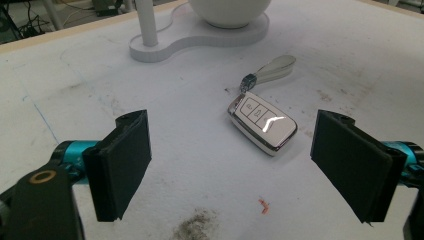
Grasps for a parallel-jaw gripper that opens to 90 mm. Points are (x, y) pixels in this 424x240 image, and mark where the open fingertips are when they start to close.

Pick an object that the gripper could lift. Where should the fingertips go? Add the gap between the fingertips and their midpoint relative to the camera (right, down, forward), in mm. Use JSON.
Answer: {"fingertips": [[219, 108], [304, 143]], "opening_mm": 89, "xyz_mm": [47, 5, 215]}

